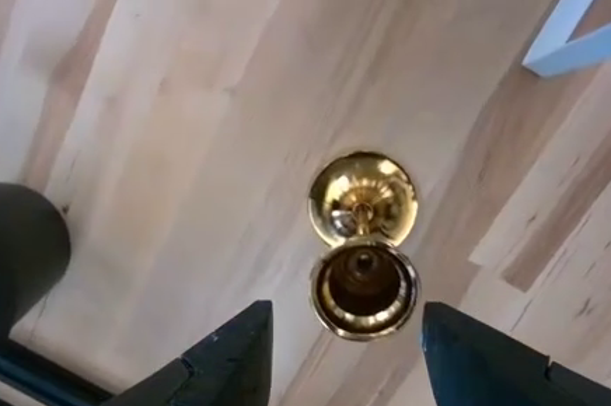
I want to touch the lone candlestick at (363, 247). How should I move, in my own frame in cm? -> right: 0.6cm / up: 1.1cm / forward: 2.9cm
